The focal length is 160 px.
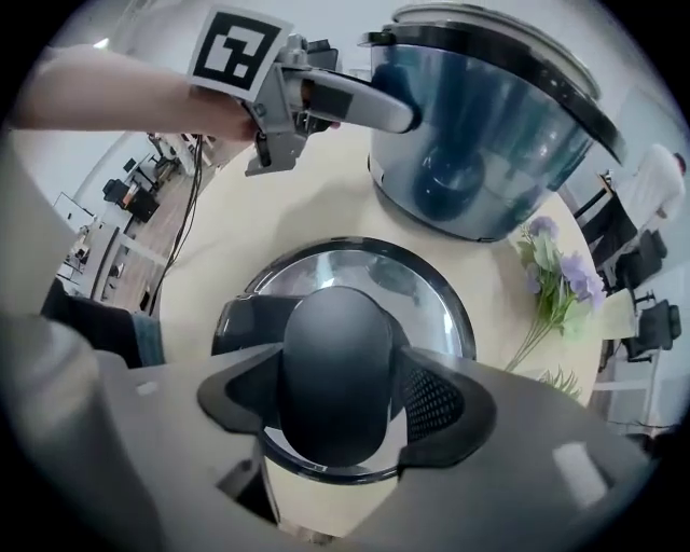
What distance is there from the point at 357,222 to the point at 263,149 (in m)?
0.15

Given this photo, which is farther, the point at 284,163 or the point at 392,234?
the point at 392,234

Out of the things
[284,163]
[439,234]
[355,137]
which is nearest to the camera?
[284,163]

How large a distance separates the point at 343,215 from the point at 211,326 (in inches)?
9.73

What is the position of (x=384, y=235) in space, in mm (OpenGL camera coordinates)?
(53, 45, -208)

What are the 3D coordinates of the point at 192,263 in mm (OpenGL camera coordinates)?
(-270, 11, -227)

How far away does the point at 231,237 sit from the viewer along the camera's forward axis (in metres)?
0.24

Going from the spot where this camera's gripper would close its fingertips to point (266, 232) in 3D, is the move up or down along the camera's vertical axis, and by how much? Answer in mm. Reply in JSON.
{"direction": "up", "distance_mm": 110}

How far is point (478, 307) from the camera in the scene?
0.15 metres

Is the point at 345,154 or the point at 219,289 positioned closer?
the point at 219,289

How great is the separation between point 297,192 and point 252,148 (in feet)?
0.92

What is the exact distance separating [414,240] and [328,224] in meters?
0.12

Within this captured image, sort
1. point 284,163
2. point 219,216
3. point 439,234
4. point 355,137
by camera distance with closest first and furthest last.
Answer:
point 284,163, point 439,234, point 219,216, point 355,137

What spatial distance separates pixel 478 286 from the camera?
16.2 centimetres

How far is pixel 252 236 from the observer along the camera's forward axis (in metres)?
0.23

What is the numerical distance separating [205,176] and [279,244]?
9.181 feet

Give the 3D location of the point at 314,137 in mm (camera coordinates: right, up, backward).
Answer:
(-74, 330, -337)

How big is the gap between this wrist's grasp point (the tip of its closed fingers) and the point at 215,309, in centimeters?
19.7

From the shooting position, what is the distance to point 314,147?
31.5cm

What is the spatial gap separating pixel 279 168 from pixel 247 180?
7.75 inches

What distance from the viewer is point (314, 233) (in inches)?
8.73

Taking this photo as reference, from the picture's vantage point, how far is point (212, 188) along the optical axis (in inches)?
11.92

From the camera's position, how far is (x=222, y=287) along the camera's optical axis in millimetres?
205

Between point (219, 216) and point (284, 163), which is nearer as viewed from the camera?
point (284, 163)

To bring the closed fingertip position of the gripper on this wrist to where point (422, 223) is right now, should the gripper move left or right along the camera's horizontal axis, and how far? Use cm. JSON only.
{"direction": "right", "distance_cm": 11.4}

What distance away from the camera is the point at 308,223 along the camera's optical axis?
229 millimetres

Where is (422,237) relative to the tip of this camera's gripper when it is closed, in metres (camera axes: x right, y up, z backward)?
(0.109, 0.095, -0.093)
